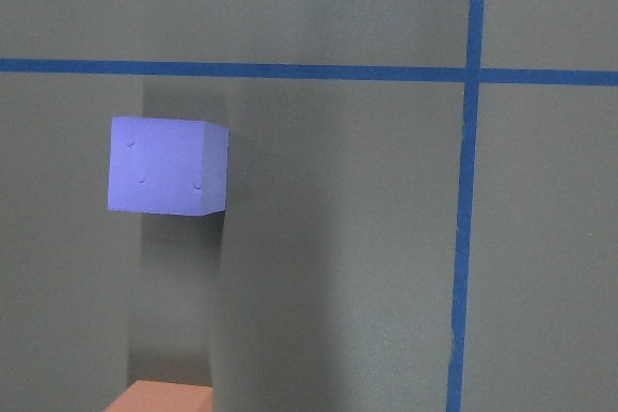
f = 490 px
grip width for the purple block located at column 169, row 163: 7.7 cm.
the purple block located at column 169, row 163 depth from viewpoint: 31.1 cm.
